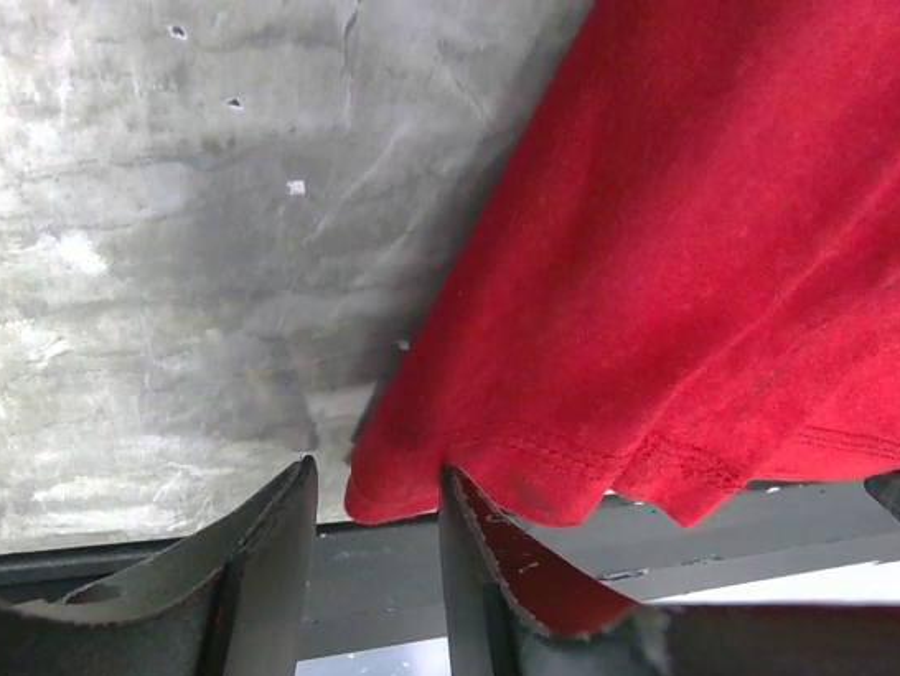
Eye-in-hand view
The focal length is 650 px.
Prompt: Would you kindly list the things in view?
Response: Red fabric, gripper fingers, a scuffed grey surface

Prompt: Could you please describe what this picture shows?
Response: A gripper's two dark fingers are at the hemmed edge of a piece of red fabric lying on a worn, scuffed grey surface.

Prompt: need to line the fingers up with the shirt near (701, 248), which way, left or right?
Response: right

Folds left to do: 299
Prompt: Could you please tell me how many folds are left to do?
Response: 299 folds

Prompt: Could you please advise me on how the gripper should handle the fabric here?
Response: Pinch the fabric gently by its hem and lift it slowly so it doesn't snag.

